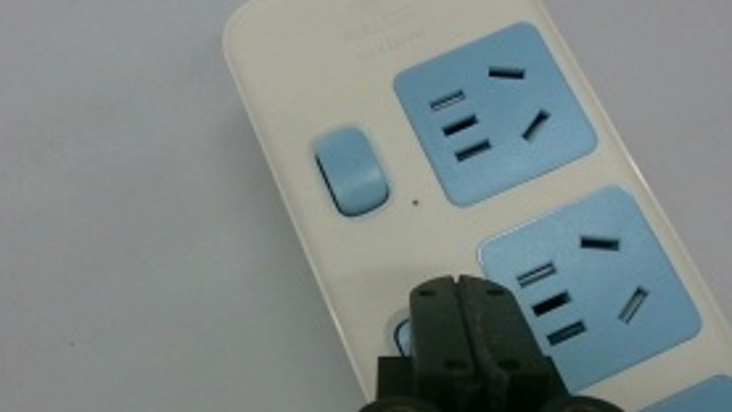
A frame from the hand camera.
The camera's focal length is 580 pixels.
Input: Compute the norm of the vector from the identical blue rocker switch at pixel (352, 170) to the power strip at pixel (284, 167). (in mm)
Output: Estimated: 15 mm.
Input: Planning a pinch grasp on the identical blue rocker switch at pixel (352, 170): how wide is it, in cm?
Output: Around 1.1 cm across.
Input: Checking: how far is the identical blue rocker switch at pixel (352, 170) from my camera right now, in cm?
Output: 11.8 cm from the camera.
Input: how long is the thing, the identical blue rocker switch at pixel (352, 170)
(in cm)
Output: Probably 2.0 cm.
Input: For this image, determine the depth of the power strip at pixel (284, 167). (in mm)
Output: About 121 mm from the camera.
